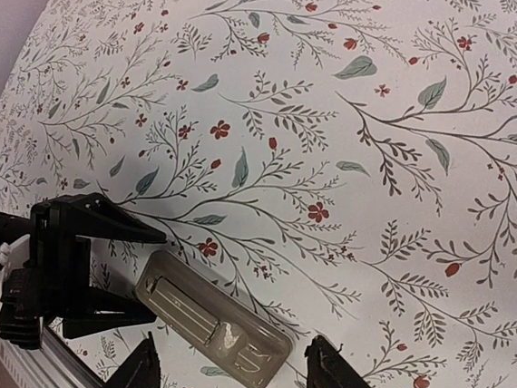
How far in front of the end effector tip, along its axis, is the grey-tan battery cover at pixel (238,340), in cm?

6.9

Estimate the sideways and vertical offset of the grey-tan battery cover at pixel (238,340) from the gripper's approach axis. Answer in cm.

0.6 right; 8.3 down

